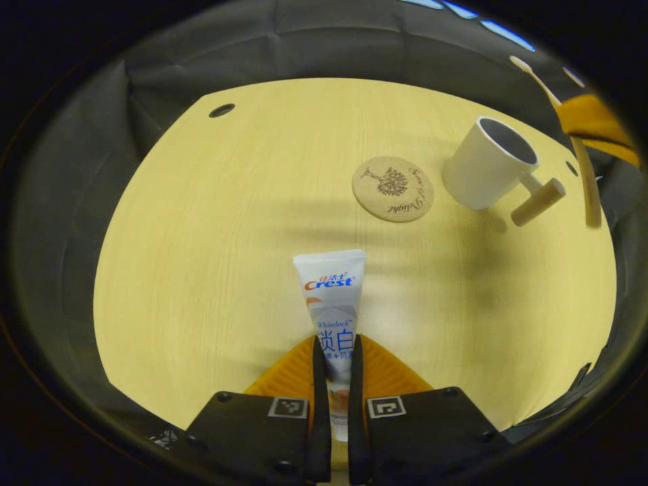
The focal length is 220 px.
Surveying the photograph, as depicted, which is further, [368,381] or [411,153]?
[411,153]

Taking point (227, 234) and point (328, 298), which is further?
point (227, 234)

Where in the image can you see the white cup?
[491, 164]

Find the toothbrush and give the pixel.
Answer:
[580,158]

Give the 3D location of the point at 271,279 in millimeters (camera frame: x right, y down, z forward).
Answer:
(-58, 46, 229)

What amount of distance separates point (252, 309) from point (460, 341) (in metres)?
0.250

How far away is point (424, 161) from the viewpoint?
28.7 cm

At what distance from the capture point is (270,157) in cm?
29.2

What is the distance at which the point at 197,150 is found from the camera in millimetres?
312

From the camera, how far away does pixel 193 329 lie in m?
0.210

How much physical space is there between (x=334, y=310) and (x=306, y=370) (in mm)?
38

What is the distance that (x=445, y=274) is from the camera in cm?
22.8

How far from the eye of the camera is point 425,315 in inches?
8.37

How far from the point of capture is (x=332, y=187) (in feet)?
0.883

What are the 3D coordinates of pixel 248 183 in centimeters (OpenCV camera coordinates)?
(-10.4, -9.4, 27.6)

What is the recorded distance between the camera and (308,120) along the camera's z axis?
32.3cm

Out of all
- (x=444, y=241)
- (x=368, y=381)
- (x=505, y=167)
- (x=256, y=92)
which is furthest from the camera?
(x=256, y=92)

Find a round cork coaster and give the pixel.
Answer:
(393,189)

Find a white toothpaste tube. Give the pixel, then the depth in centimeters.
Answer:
(332, 296), 10.3 centimeters

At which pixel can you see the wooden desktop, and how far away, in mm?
[222, 230], 250 mm

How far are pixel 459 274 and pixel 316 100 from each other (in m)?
0.434

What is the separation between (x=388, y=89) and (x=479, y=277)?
489 mm
